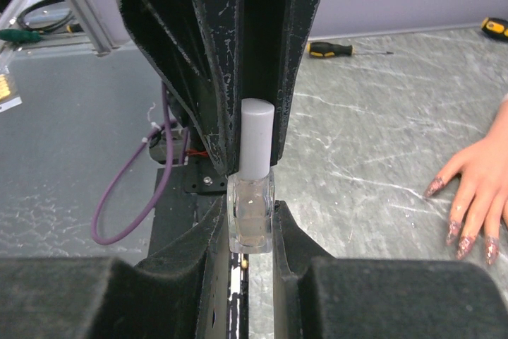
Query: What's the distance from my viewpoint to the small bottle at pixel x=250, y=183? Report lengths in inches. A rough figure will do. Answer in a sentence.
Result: Seen from the camera, the small bottle at pixel x=250, y=183 lies at a depth of 5 in.
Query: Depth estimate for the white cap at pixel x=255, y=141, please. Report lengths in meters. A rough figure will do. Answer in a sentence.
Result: The white cap at pixel x=255, y=141 appears at a camera distance of 0.12 m.
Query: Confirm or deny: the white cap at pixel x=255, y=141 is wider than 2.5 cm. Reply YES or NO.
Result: NO
